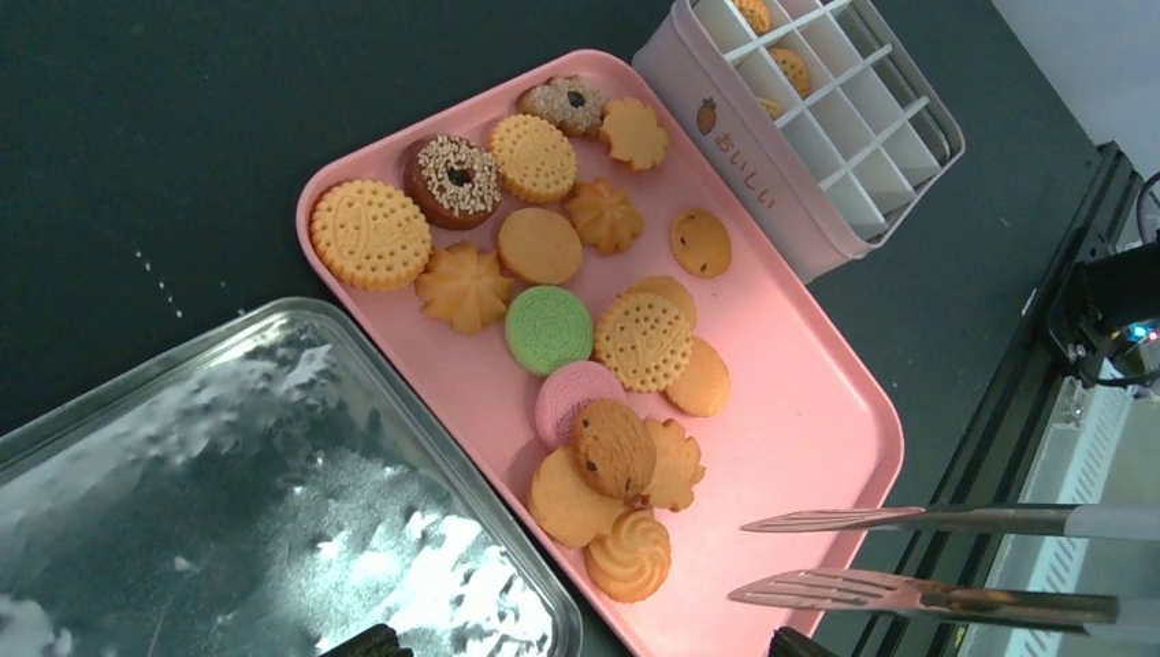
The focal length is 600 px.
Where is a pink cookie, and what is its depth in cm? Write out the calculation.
Pixel: (582, 383)
Edges: (536, 424), (611, 371)
Size in pixels = √((611 - 536)² + (424 - 371)²) = 92 px
Real size ≈ 4.2 cm
Depth = focal length · real size / size in pixels = 600 · 4.2 / 92 = 27.4 cm
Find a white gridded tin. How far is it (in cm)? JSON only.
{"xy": [828, 170], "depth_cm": 35.1}
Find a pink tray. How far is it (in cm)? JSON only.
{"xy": [803, 438], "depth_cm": 33.5}
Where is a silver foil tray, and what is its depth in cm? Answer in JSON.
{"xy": [252, 509], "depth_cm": 20.7}
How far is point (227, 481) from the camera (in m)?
0.21
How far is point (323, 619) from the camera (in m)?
0.21
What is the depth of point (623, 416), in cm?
26.4
